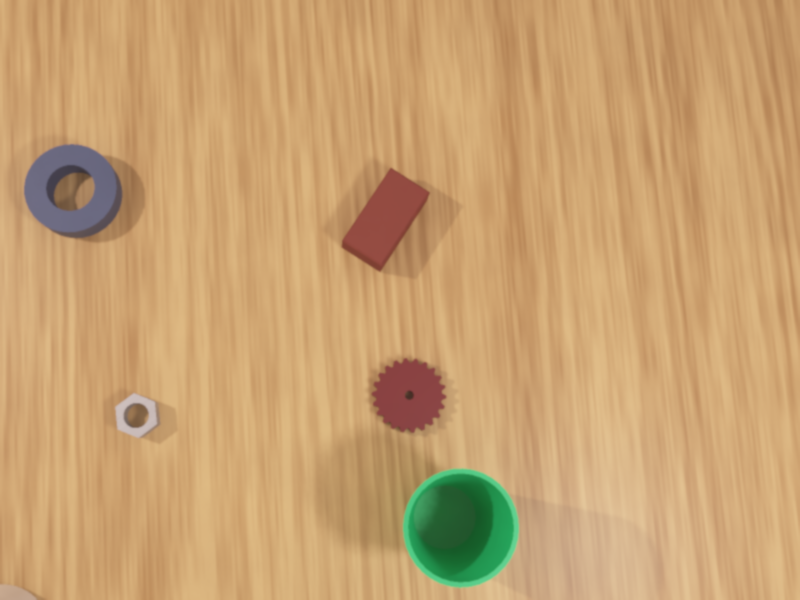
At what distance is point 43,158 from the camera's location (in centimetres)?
66.5

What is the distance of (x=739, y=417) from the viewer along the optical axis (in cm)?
68.8

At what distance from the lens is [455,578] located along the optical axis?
1.889 ft

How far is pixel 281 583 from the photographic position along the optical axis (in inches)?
25.66

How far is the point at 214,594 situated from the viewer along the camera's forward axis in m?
0.648

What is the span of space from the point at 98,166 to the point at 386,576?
33.7cm

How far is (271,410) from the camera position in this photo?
0.668 m

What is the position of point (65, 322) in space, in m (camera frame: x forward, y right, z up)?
(0.669, -0.227, -0.015)

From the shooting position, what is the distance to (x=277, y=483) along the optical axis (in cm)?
66.1

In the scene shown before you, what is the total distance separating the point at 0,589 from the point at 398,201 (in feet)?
1.167

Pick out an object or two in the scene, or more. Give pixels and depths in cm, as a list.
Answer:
- nut (125, 409): 65.0 cm
- block (385, 219): 66.7 cm

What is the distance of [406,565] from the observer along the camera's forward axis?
65.8 centimetres

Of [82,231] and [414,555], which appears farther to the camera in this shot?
[82,231]

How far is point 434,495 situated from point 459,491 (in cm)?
1.7

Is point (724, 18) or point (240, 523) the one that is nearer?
point (240, 523)

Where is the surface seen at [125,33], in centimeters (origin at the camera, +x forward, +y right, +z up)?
(70.2, -19.6, 19.0)

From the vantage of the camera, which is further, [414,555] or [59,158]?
[59,158]

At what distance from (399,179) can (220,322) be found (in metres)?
0.157
